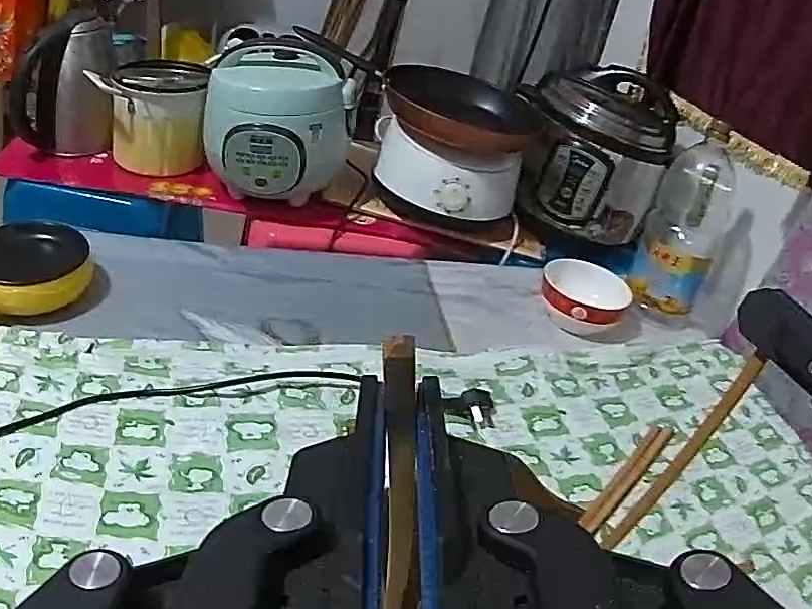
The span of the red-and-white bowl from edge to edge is 4.4 in.
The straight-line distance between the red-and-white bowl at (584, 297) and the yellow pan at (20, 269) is 25.6 in.
